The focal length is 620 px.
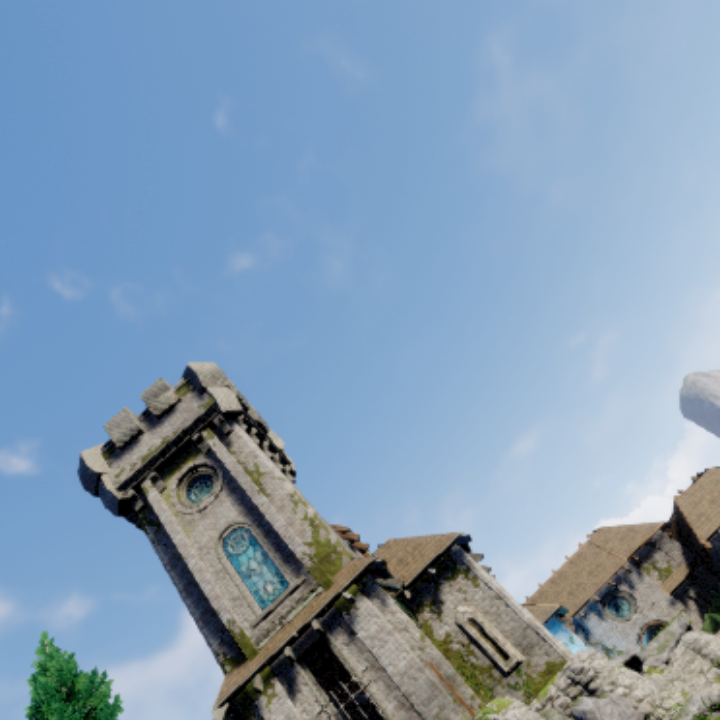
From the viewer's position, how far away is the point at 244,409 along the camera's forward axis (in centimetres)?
3114

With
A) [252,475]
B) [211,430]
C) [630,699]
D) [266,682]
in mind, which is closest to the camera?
[630,699]

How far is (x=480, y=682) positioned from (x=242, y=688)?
308 inches

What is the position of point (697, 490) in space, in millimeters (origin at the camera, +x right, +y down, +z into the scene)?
(20393, 8149, 36991)

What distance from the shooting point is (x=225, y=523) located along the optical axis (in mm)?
23902

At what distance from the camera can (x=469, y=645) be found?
20.5 metres

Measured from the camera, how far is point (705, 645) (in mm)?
23365

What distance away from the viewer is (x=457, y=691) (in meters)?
17.0

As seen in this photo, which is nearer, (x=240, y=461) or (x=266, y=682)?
(x=266, y=682)

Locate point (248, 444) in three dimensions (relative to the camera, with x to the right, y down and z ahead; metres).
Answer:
(-4.85, 3.80, 26.43)

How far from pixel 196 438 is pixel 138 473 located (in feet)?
9.66

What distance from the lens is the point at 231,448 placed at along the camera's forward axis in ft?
87.4

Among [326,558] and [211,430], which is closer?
[326,558]

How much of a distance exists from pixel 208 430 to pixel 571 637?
75.3ft

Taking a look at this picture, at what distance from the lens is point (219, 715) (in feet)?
60.7

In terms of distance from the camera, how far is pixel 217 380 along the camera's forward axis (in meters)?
29.0

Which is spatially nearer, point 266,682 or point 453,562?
point 266,682

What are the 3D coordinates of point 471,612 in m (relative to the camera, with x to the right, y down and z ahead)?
(3.90, 9.05, 21.12)

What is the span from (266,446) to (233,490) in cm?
490

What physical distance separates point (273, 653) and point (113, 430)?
1402 cm

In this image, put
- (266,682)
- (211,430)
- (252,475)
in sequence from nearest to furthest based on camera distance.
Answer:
1. (266,682)
2. (252,475)
3. (211,430)

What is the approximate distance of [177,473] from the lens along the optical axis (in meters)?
26.6

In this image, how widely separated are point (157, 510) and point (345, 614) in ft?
32.2
